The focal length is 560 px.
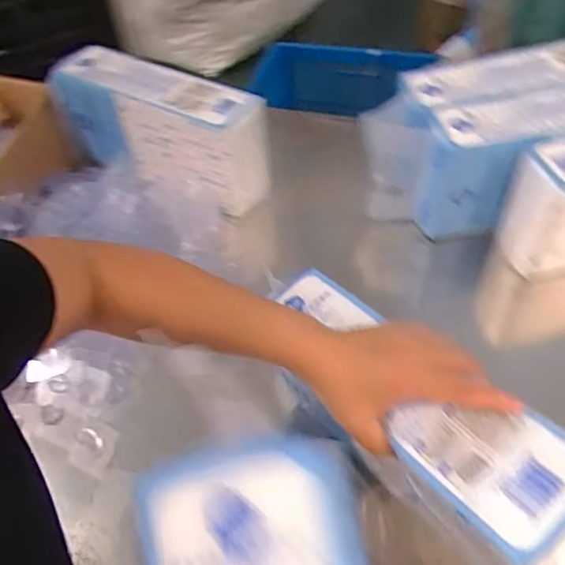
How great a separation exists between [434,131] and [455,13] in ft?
5.353

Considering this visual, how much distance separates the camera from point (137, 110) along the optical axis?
2.473 feet

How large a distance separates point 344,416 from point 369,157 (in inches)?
15.97

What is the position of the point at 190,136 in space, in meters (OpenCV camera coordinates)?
(-0.121, -0.193, 0.745)

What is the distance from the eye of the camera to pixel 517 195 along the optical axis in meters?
0.703

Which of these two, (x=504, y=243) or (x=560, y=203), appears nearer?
(x=560, y=203)

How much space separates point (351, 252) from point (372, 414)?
47.5cm

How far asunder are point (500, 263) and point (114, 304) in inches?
21.52

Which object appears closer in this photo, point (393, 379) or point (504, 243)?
point (393, 379)

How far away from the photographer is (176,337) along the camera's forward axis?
1.462ft

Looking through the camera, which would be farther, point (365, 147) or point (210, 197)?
point (210, 197)

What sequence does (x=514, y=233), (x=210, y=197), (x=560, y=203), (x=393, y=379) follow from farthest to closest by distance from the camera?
(x=210, y=197) > (x=514, y=233) > (x=560, y=203) > (x=393, y=379)

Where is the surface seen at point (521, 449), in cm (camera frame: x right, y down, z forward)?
(16.0, 11.2, 37.8)

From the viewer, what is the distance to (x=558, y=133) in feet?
2.279

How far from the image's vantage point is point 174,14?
1998 mm

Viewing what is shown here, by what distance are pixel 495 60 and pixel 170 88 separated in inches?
17.62

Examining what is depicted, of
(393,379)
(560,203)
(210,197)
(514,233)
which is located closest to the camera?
(393,379)

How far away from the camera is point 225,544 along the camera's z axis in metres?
0.253

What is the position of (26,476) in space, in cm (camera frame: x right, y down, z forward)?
(-18.5, 14.0, 40.8)

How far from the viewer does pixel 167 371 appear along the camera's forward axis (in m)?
0.673

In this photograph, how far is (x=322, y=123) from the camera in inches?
36.58

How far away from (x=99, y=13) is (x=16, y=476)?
88.9cm

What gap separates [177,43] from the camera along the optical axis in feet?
6.863
